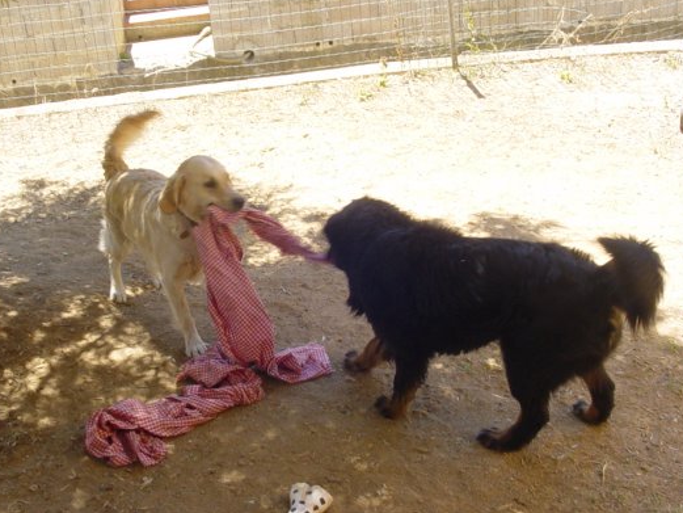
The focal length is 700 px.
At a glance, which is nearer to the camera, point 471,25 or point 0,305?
point 0,305

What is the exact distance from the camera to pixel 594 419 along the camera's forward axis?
3.73 metres

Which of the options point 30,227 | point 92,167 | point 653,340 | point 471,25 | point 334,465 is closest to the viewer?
point 334,465

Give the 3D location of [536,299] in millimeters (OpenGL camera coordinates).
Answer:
(871, -193, -3153)

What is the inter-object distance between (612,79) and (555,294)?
21.0ft

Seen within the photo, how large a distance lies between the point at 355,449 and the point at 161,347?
151 cm

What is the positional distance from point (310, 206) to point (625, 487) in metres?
3.91

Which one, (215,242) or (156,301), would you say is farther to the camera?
(156,301)

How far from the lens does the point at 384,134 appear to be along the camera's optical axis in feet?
25.8

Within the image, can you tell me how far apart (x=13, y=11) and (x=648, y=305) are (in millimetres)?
9495

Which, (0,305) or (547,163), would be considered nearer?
(0,305)

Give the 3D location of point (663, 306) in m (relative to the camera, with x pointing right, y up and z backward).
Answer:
(2.18, -0.34, -4.77)

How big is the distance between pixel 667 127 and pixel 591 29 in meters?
3.72

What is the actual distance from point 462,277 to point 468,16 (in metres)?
7.88

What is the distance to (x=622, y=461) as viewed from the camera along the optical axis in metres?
3.52

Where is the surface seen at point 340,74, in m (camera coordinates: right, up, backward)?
(-0.02, 2.43, -9.35)

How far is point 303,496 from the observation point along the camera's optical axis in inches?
122

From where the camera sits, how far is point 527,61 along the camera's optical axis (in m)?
9.17

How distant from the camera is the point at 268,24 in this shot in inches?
404

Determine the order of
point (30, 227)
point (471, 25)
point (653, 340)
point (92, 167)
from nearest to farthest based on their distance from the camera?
1. point (653, 340)
2. point (30, 227)
3. point (92, 167)
4. point (471, 25)

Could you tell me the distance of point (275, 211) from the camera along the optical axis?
255 inches

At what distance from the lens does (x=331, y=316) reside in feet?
15.8

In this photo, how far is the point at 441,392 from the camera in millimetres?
4056
